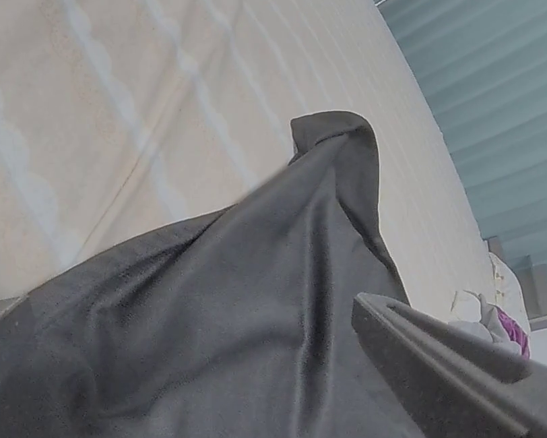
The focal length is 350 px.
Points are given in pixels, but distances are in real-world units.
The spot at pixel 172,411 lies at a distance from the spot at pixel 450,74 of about 171.2 cm.
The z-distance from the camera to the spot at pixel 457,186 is 119.8 cm.
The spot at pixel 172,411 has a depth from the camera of 17.6 cm.
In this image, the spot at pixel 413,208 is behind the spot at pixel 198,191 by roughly 40.9 cm.
